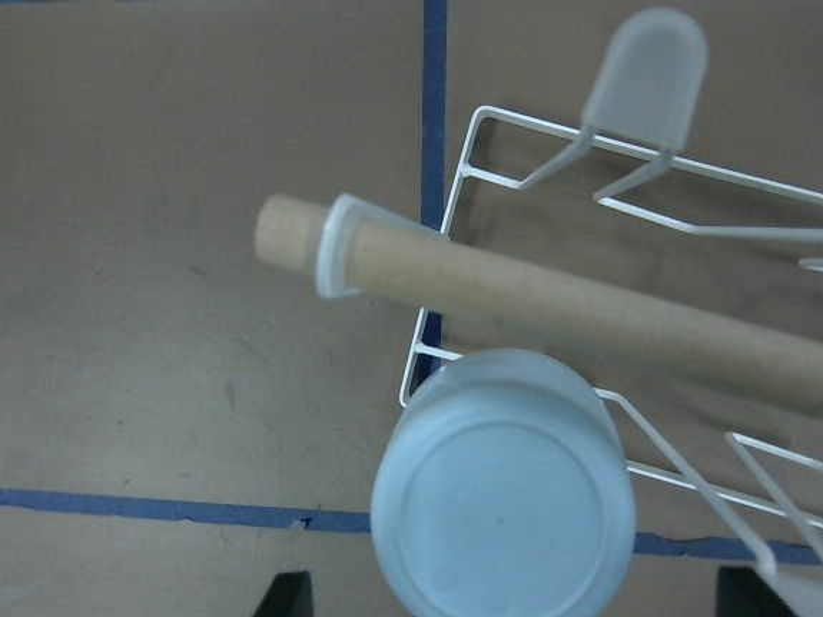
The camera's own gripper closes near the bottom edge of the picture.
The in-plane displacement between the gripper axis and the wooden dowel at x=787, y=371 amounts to four centimetres right and six centimetres up.
